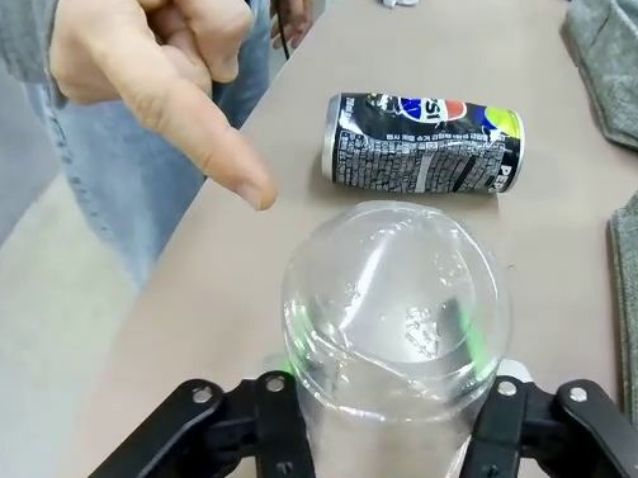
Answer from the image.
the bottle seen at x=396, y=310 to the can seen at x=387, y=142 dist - 14.2 centimeters
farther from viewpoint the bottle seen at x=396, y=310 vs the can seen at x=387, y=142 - The can
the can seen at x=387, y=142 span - 11.2 centimeters
